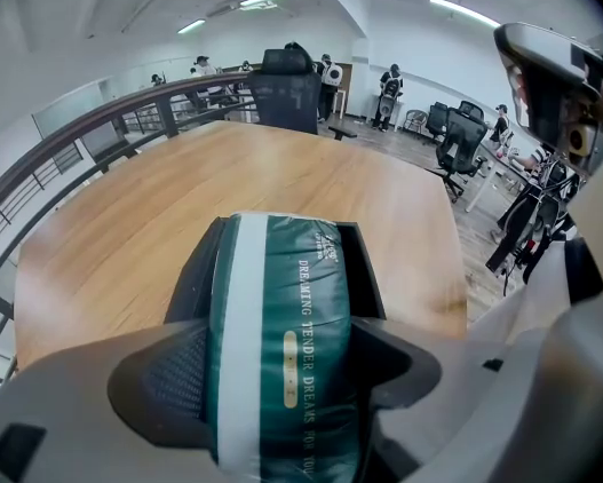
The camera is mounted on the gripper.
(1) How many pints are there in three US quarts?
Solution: Three US quarts equal six US pints.
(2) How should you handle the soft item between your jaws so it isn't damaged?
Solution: Keep a gentle but steady grip so the wrapping doesn't tear or get crushed, and lower it slowly before letting go.
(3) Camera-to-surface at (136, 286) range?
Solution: The depth is 169 mm.
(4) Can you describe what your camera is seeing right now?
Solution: My gripper is holding a green and white soft package above a wooden tabletop, with office chairs and several people in the large room beyond.
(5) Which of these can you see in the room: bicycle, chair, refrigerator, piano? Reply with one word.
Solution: Chair
